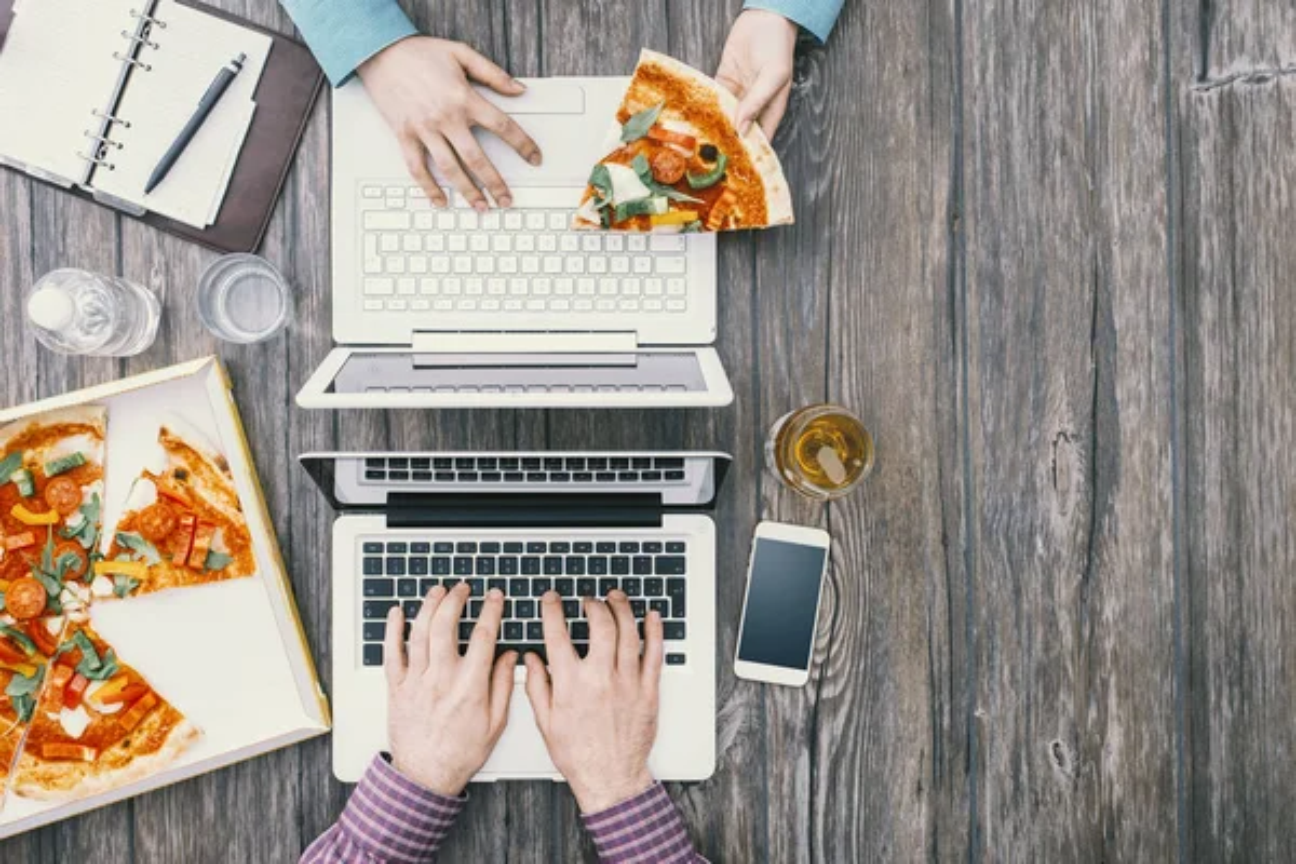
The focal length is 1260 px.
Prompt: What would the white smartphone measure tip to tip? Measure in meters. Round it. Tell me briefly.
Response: 0.14 m.

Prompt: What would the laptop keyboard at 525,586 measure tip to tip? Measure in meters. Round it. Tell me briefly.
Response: 0.27 m, roughly.

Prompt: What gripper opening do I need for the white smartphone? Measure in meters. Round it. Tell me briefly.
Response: That'd be about 0.06 m.

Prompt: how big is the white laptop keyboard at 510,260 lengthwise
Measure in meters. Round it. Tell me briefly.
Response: 0.27 m end to end.

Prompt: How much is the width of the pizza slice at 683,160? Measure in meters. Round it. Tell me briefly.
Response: Something like 0.13 m.

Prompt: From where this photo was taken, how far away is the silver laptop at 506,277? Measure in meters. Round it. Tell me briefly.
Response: It's about 1.06 m away.

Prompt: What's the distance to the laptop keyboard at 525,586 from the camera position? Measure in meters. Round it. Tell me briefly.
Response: The depth is 1.07 m.

